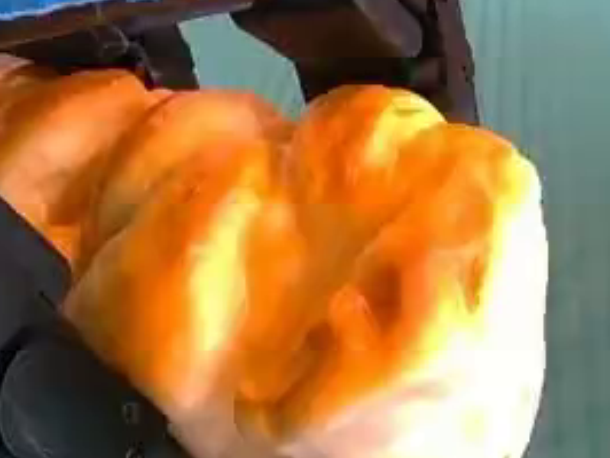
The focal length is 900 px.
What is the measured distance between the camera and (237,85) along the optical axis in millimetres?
411

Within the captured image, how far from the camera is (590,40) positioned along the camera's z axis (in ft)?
1.33

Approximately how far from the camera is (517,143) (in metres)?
0.35

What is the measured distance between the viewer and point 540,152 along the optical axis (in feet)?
1.15

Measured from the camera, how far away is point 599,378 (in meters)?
0.27

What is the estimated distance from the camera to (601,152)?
34.7 centimetres

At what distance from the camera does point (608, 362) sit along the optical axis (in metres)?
0.28
